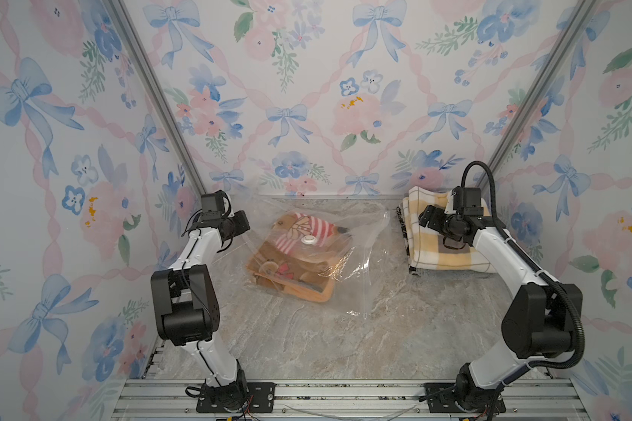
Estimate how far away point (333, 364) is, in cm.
81.8
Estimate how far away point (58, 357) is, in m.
0.575
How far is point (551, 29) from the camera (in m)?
0.788
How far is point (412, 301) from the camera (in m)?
0.939
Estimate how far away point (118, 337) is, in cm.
74.9
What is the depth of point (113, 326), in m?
0.728
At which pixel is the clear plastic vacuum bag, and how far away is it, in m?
(327, 254), 0.849 m
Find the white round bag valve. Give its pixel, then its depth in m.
(305, 239), 0.925 m
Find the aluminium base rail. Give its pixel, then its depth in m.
(303, 409), 0.747 m
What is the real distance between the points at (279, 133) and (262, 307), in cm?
62.3
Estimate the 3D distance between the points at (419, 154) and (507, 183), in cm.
34.4
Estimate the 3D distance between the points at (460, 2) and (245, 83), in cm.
64.6
